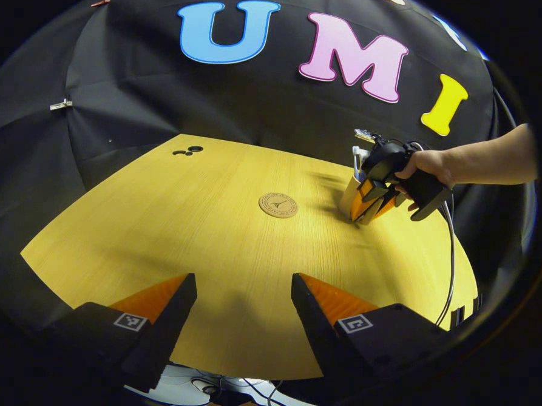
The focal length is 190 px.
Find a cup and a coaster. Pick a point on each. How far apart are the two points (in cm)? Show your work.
Cup: pixel (348, 192), depth ~ 41.3 cm
Coaster: pixel (277, 204), depth ~ 44.4 cm
Gap across the image ~ 17.2 cm
Depth gap = 44.4 - 41.3 = 3.1 cm
Total distance = sqrt(gap across the image**2 + depth gap**2) = sqrt(17.2**2 + 3.1**2) = 17.5 cm
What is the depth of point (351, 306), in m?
0.09
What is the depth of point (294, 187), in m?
0.52
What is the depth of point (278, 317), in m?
0.21
